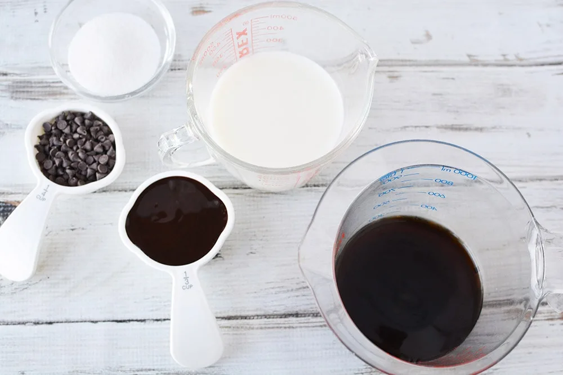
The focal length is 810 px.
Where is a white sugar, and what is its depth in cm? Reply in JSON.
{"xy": [114, 53], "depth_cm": 60.3}
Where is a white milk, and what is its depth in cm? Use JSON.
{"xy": [276, 111], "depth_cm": 54.4}
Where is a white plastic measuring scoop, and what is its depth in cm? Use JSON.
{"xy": [188, 287], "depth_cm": 55.5}
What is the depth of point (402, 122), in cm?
60.4
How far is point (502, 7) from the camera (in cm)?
62.4
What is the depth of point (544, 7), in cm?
62.6
